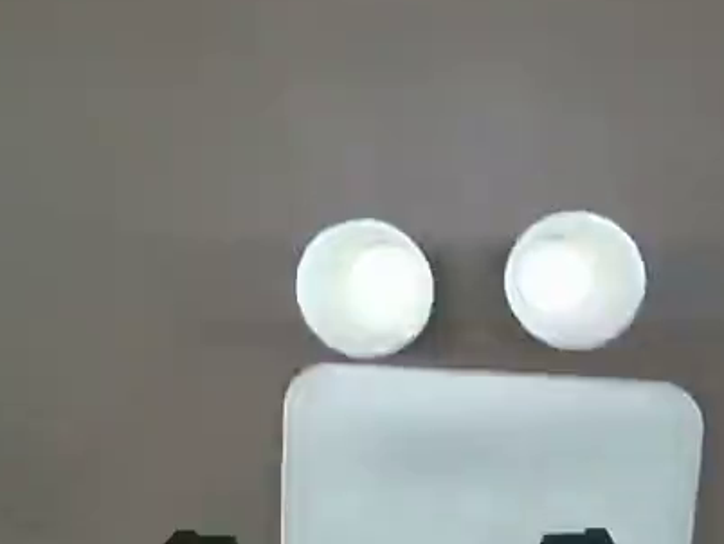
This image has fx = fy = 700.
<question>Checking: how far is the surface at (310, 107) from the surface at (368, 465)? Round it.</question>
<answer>26cm</answer>
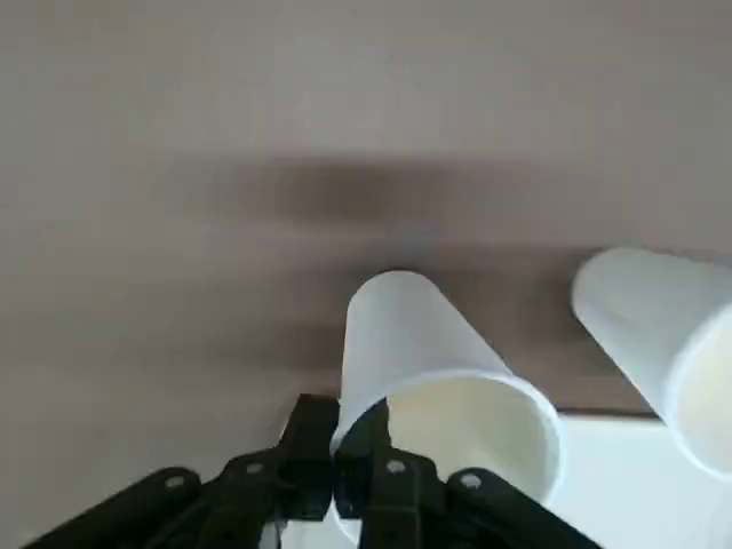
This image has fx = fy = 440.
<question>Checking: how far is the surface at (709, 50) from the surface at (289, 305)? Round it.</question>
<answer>25cm</answer>
